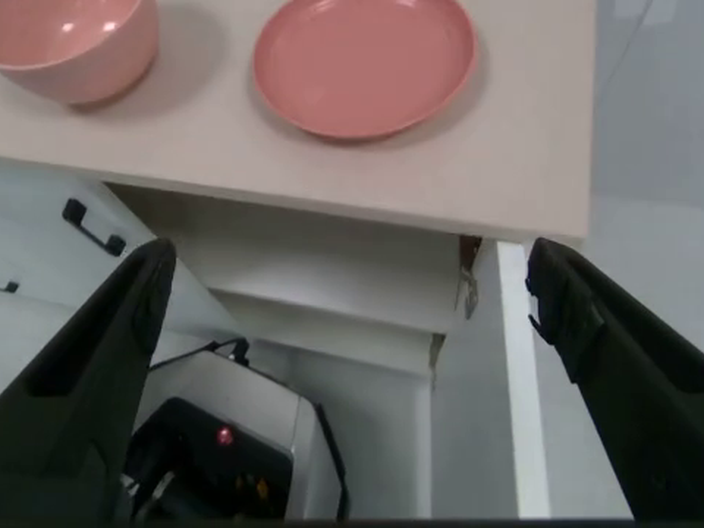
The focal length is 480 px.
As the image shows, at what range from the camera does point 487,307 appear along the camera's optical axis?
0.363 meters

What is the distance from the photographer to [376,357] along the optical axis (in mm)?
917

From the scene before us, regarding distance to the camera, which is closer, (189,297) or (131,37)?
(131,37)

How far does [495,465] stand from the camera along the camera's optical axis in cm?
33.4

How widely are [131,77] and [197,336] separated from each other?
0.844 metres

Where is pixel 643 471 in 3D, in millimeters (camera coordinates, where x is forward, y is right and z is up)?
(84, 49, -35)

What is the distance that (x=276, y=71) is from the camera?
380 millimetres

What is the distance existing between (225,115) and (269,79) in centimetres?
4.5

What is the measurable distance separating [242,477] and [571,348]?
811mm

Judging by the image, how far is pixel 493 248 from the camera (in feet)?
1.100

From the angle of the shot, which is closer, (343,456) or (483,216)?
(483,216)

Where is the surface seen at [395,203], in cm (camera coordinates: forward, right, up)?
(32.5, 2.8, 4.1)

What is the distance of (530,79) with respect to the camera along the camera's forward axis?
13.99 inches

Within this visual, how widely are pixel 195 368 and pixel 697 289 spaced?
104.5cm

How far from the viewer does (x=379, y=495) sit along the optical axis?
95.2 cm

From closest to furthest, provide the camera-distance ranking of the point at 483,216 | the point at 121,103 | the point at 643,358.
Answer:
the point at 643,358
the point at 483,216
the point at 121,103

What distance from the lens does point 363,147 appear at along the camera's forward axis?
34.6 cm

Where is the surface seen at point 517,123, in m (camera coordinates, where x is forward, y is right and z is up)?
(0.341, 0.115, 0.098)

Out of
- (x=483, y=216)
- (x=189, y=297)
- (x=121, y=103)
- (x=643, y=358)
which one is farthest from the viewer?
(x=189, y=297)

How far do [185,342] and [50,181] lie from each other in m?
0.745

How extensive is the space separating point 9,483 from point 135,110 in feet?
1.276

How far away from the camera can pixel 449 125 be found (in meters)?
0.346

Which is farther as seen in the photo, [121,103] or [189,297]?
[189,297]
